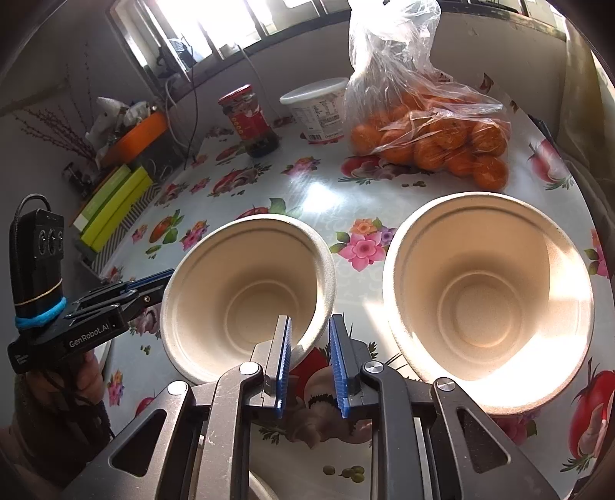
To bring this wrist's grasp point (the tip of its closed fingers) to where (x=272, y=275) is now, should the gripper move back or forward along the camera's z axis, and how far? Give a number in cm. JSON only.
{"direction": "forward", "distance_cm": 6.2}

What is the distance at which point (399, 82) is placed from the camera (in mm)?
195

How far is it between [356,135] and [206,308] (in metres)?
0.254

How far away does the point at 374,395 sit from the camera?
0.229 feet

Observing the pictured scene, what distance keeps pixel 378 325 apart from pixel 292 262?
0.253ft

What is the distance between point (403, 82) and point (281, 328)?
0.275m

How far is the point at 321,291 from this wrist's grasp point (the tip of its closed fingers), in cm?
2.1

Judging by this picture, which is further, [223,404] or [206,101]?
[206,101]

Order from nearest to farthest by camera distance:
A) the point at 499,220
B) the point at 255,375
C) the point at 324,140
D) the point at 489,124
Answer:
1. the point at 255,375
2. the point at 499,220
3. the point at 489,124
4. the point at 324,140

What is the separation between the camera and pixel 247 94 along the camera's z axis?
12.64 inches

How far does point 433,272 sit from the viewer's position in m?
0.135

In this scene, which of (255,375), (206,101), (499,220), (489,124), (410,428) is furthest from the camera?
(206,101)

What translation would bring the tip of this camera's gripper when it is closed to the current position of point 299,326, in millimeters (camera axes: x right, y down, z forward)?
(-7, 11, 38)

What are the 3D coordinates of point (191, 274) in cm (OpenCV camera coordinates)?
(-9.5, 1.0, 17.8)

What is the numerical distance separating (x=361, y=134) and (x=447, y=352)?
0.820 feet

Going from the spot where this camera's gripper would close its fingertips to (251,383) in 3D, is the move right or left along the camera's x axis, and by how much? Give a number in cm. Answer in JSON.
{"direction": "left", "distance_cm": 2.1}

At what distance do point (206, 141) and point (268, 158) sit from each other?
32.7cm

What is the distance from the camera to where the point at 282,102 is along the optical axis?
0.313m

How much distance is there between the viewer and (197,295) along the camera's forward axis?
17.6 centimetres

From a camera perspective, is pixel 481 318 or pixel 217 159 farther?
pixel 217 159

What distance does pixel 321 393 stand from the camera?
0.454 ft

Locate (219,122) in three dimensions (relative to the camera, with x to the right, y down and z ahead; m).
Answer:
(-0.247, -0.394, 0.553)

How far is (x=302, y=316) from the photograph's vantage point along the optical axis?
17.1 centimetres

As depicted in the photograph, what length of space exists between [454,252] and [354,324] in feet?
0.281

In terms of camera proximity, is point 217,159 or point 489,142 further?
point 217,159

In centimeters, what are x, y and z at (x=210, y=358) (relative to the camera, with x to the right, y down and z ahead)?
(-7.0, 7.0, 15.2)

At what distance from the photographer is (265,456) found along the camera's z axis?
0.392 feet
